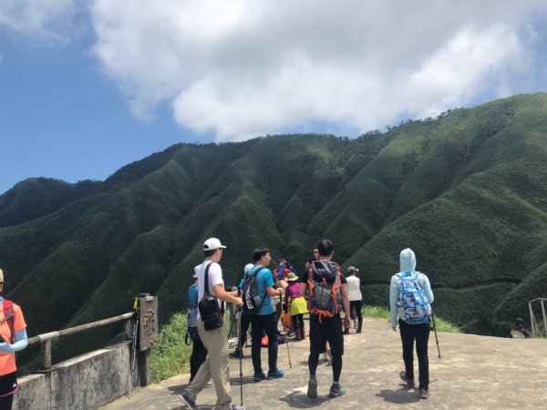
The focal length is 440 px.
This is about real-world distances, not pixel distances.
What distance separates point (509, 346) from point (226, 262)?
2503 inches

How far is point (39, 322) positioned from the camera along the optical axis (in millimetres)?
71750

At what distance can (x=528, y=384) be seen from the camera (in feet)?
20.9

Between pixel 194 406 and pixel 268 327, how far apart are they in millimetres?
1679

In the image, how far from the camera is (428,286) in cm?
610

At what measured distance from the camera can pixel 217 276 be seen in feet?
17.5

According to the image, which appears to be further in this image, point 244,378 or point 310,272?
point 244,378

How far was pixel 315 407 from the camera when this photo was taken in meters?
5.75

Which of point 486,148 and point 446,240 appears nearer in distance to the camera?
point 446,240

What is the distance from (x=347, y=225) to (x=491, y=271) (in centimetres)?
2867

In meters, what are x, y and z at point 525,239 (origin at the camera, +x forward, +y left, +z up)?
(54.34, -30.94, -4.20)

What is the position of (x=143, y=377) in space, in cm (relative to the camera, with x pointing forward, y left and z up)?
(775, 227, -302)

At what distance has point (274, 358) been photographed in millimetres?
7152

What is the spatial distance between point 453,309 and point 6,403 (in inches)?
1941

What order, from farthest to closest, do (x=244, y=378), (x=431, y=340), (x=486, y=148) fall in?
(x=486, y=148), (x=431, y=340), (x=244, y=378)

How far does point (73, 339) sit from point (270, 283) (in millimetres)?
57953

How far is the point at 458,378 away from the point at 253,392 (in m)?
3.18

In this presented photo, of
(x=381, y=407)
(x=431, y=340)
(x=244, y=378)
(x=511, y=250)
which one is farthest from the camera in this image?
(x=511, y=250)

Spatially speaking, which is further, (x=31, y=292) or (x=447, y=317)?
(x=31, y=292)

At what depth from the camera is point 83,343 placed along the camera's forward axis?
55812 mm

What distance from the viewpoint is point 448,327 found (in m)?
15.4

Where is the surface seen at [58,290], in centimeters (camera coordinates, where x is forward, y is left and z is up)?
(7762, 3765, -1495)

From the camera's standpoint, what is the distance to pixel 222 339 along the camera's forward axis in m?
5.45
